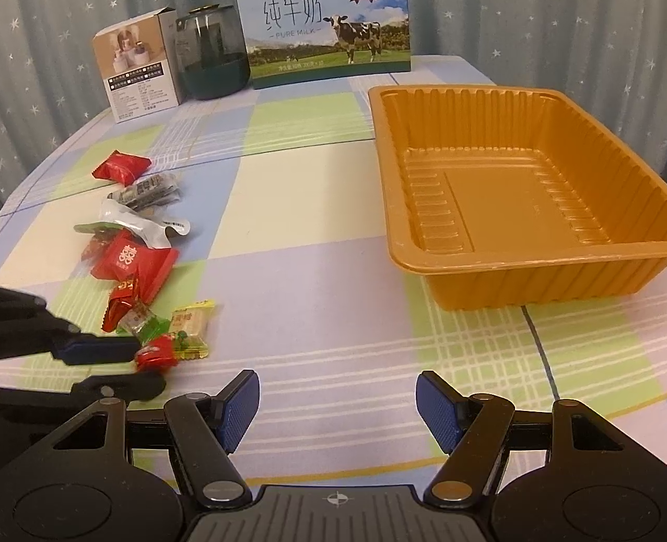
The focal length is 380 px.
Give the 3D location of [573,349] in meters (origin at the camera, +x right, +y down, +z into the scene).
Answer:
(0.143, 0.045, 0.198)

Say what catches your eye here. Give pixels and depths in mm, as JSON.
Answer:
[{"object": "small box", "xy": [139, 64], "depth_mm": 556}, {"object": "jar", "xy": [210, 54], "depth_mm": 566}, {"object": "tray", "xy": [537, 283], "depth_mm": 199}, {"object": "curtain", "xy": [547, 2], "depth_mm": 654}, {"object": "milk carton", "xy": [328, 28], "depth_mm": 553}, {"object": "table", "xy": [316, 289], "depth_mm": 260}]

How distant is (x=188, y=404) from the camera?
8.7cm

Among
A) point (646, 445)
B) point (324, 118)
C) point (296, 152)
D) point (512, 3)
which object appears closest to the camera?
point (646, 445)

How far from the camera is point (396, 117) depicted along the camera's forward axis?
14.53 inches

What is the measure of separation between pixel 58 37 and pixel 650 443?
3.937ft

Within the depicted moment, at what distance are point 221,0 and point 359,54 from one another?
41.8 centimetres

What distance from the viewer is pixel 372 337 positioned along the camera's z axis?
226mm

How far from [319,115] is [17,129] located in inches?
39.08

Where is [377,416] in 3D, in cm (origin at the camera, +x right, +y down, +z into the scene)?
(2.2, 7.4, 18.9)

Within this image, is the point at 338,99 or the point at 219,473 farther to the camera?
the point at 338,99

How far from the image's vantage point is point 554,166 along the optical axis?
347mm

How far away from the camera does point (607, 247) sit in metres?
0.168

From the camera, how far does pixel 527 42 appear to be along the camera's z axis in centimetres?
71.5

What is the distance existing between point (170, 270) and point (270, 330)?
10.1cm

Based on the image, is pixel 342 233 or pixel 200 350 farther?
pixel 342 233

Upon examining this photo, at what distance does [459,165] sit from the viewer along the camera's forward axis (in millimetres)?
358

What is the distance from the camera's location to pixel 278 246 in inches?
11.74
